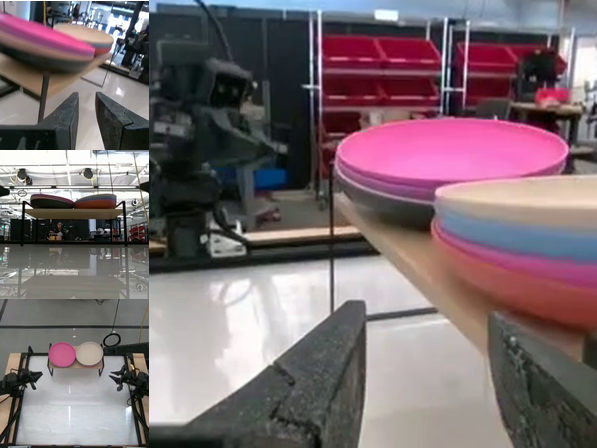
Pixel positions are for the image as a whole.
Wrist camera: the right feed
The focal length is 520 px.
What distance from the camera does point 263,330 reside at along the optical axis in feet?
1.754

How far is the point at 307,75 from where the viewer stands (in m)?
4.098

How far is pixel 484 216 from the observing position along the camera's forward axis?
228 mm

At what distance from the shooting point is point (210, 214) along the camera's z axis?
0.732 m

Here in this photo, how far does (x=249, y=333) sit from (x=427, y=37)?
4279 mm

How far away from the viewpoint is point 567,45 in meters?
4.699

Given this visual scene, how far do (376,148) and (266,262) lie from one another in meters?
0.348

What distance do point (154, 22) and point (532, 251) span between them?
4.097 metres

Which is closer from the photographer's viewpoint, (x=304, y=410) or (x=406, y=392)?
(x=304, y=410)

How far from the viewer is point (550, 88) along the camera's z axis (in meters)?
4.131

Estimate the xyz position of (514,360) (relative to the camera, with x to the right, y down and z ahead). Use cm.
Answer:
(2.4, 2.3, 8.8)

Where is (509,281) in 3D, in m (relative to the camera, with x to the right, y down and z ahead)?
(0.060, 0.025, 0.226)

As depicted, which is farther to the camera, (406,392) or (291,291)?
(291,291)

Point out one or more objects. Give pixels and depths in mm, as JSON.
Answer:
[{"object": "red plate", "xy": [575, 306], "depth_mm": 210}]

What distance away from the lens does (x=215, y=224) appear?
2.454 ft

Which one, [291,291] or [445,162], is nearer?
[445,162]

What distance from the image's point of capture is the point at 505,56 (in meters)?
4.345

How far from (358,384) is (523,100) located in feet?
14.161
